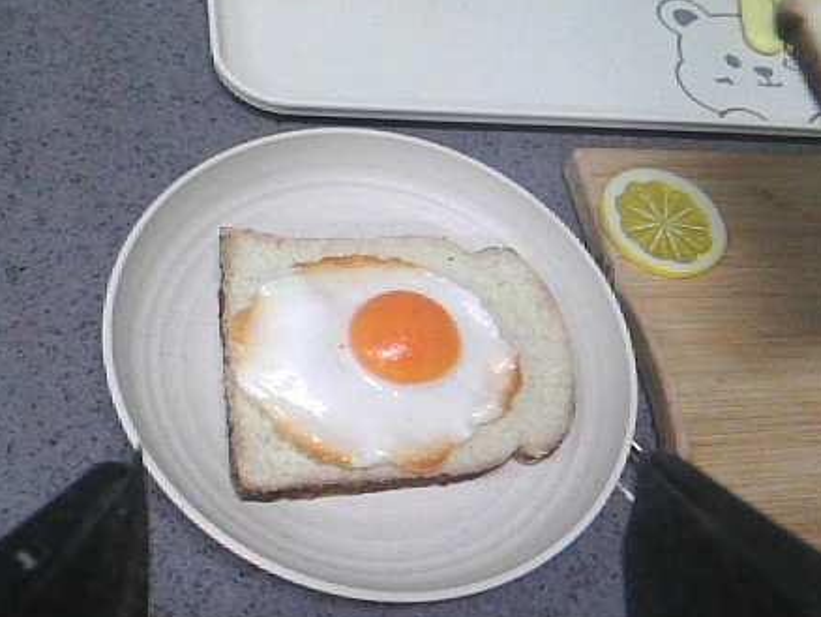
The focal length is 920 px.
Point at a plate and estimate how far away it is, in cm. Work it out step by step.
Position in the image: (413, 544)
Edges: (124, 242), (612, 486)
Span in pixels = √((612 - 124)² + (486 - 242)²) = 546 px
Real span ≈ 19.6 cm
Distance from the camera = focal length × real span / span in pixels = 920 × 19.6 / 546 = 33.0 cm
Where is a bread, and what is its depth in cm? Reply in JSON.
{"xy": [272, 469], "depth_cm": 30.8}
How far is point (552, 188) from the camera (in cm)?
43.4
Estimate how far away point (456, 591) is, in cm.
29.3
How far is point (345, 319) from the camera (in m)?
0.337
